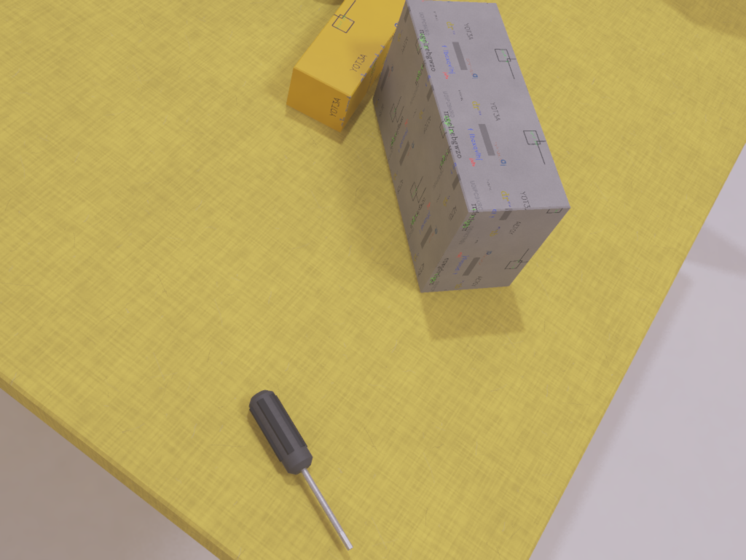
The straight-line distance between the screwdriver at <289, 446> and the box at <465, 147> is 7.7 inches.
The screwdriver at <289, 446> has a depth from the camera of 16.9 inches.
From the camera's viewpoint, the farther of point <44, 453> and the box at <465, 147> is point <44, 453>.
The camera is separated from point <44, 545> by 38.2 inches.
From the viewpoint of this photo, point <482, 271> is 19.9 inches away.
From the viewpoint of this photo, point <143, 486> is 16.6 inches away.
